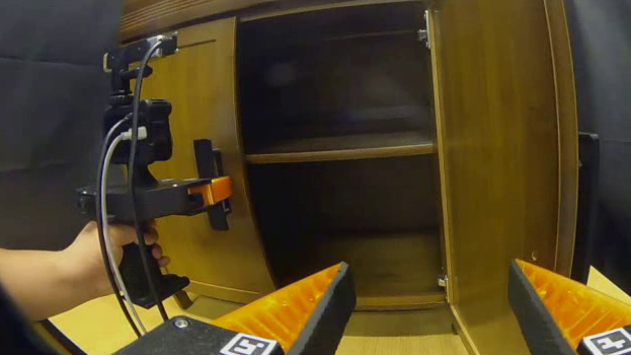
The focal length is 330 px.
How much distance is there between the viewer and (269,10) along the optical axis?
1.343ft

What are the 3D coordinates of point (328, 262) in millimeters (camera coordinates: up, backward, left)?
(-195, -650, -17)

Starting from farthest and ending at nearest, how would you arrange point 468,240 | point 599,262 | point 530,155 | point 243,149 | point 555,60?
point 599,262
point 243,149
point 468,240
point 530,155
point 555,60

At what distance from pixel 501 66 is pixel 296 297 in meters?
0.177

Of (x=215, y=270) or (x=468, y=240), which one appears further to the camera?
(x=215, y=270)

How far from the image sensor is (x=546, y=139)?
0.116m

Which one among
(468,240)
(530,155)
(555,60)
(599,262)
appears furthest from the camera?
(599,262)

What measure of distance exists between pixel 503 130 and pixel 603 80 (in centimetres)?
84.4

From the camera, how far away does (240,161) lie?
1.559 ft

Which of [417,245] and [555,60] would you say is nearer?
[555,60]

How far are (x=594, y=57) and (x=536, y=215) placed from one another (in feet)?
3.067

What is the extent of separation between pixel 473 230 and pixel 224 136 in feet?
1.186

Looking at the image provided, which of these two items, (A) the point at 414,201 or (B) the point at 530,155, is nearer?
(B) the point at 530,155

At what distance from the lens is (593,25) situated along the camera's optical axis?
598 millimetres

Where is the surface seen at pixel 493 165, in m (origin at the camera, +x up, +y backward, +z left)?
(0.006, -0.197, -0.120)

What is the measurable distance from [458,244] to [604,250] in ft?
2.391

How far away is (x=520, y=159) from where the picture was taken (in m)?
0.150

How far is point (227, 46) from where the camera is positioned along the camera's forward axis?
0.430 metres

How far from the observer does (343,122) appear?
2.483 ft

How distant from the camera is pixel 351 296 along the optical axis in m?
0.158

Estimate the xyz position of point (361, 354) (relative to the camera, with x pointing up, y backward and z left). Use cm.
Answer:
(-33.7, -47.2, -4.3)

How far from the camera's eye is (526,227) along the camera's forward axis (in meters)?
0.152

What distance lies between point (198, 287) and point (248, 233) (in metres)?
0.192
